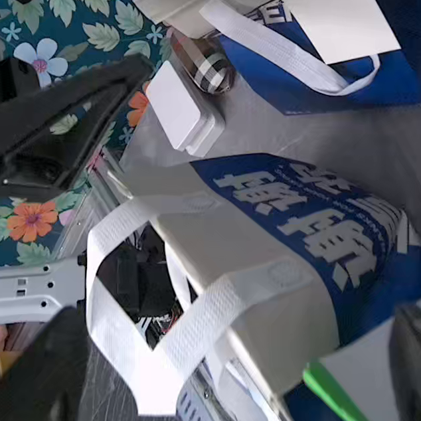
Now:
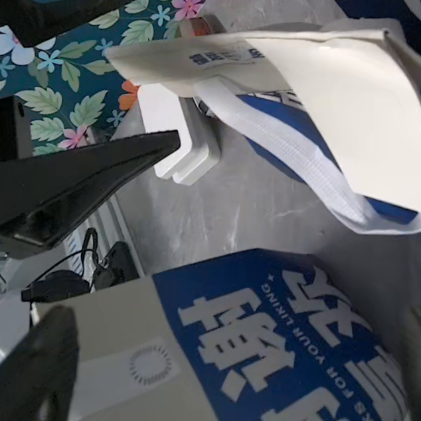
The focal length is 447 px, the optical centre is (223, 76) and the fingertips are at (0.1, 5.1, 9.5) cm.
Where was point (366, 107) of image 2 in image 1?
out of view
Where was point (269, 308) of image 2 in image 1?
[282, 180]
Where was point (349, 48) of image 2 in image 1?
out of view
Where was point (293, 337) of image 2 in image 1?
[304, 191]
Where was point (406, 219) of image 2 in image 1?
[365, 71]
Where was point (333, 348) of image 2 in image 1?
[336, 194]
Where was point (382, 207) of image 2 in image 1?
[347, 70]
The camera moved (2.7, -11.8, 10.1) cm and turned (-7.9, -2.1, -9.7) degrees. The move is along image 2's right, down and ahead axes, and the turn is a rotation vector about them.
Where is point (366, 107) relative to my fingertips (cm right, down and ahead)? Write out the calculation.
In image 1: out of view, so can't triangulate
Estimated depth ≈ 20.9 cm
Right of the camera = (x - centre x) · depth / focal length = (366 - 223) · 20.9 / 447 = 6.7 cm
Down from the camera = (y - centre y) · depth / focal length = (107 - 76) · 20.9 / 447 = 1.4 cm
Offset = (right, down, depth) - fingertips = (6.7, 1.4, 20.9) - (0.1, 5.1, 9.5) = (6.6, -3.7, 11.4) cm
If I closed now, would that point be between the fingertips? no
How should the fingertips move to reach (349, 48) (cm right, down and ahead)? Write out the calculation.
In image 1: out of view, so can't triangulate
Estimated depth ≈ 18.2 cm
Right of the camera = (x - centre x) · depth / focal length = (349 - 223) · 18.2 / 447 = 5.1 cm
Down from the camera = (y - centre y) · depth / focal length = (48 - 76) · 18.2 / 447 = -1.1 cm
Offset = (right, down, depth) - fingertips = (5.1, -1.1, 18.2) - (0.1, 5.1, 9.5) = (5.0, -6.2, 8.7) cm
If I closed now, would that point be between the fingertips? no
